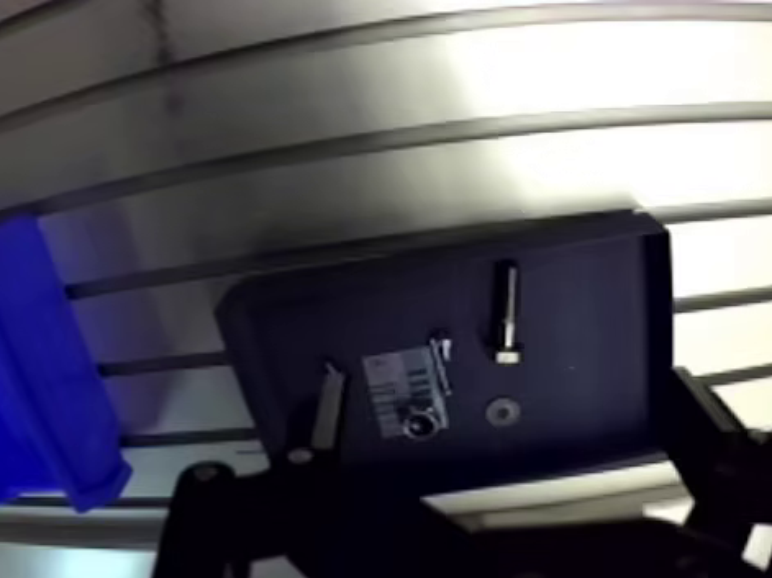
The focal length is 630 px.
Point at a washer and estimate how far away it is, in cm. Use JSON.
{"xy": [500, 410], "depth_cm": 32.6}
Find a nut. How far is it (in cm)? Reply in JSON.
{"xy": [423, 423], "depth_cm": 32.6}
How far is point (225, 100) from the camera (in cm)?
26.9
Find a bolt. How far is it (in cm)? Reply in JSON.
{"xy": [505, 313], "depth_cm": 29.1}
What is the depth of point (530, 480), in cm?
34.2
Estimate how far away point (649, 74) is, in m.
0.257
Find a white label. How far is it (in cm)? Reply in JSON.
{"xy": [399, 388], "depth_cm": 32.2}
